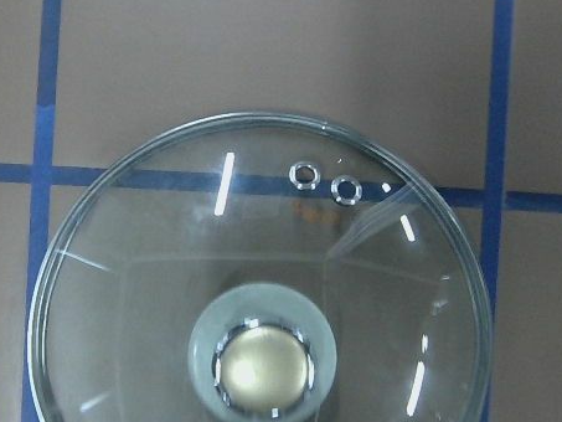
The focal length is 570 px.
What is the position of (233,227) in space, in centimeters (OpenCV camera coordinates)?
(-2.5, 0.9, 30.4)

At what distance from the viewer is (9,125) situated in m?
0.307

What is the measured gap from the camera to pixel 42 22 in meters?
0.309

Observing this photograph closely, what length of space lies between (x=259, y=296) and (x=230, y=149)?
0.277 feet

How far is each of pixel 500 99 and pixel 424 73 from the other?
44mm

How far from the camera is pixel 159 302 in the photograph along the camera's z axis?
29.9cm

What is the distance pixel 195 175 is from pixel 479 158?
0.156 metres

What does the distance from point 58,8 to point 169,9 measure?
0.060 meters

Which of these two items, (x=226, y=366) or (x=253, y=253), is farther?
(x=253, y=253)

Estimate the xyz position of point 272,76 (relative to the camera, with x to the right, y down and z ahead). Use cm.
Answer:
(-0.5, -7.3, 31.8)

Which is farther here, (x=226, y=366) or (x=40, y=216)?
(x=40, y=216)

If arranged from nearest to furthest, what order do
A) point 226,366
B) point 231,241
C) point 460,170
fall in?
point 226,366, point 231,241, point 460,170

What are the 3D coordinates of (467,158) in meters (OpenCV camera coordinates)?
(0.102, -0.029, 0.325)

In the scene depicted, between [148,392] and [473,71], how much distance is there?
248mm

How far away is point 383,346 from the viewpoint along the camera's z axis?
0.307 m

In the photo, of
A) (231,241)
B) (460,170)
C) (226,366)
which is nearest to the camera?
(226,366)

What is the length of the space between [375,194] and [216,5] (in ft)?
0.437

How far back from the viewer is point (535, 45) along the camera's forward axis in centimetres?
33.0

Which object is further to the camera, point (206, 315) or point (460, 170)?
point (460, 170)

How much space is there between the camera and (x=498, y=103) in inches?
12.86

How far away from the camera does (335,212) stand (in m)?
0.307

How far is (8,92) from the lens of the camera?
1.008ft

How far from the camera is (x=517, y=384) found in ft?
1.073
